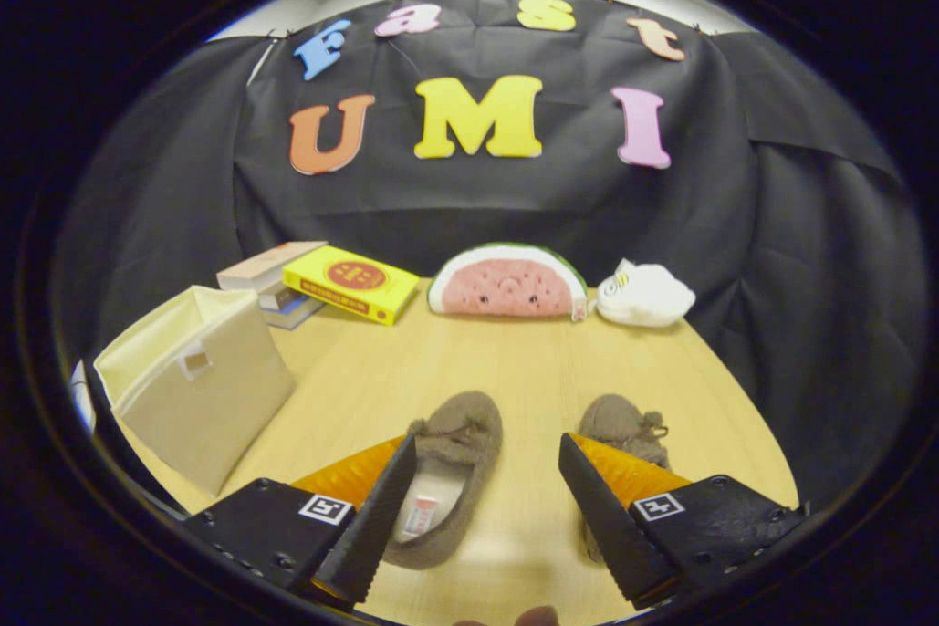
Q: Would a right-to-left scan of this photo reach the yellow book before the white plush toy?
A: no
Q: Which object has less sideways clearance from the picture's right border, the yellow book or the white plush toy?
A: the white plush toy
